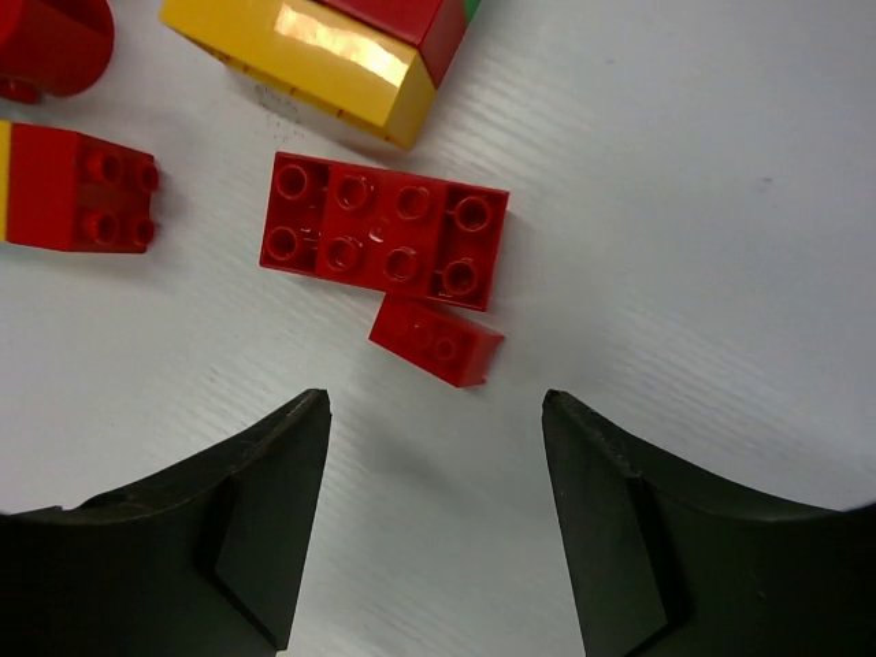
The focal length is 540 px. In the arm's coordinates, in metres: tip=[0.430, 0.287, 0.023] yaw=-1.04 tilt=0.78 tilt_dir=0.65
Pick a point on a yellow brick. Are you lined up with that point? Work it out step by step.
Yellow brick: at (308, 51)
Going straight down, the gripper lands at: (438, 392)
Gap right in the image: about -0.026 m
Gap up in the image: about 0.087 m
Image right, in the arm's axes = (cos(yaw), sin(yaw)) = (cos(-1.04), sin(-1.04)) = (0.506, -0.862)
Image up, in the arm's axes = (-sin(yaw), cos(yaw)) = (0.862, 0.506)
Move = gap right * image right + gap up * image up = -0.026 * (0.506, -0.862) + 0.087 * (0.862, 0.506) = (0.062, 0.066) m
Target = tip + move = (0.430, 0.287) + (0.062, 0.066) = (0.492, 0.353) m
Distance to move = sqrt(0.062^2 + 0.066^2) = 0.091 m
Lined up (within 0.02 m)? 0.091 >= 0.02, so no
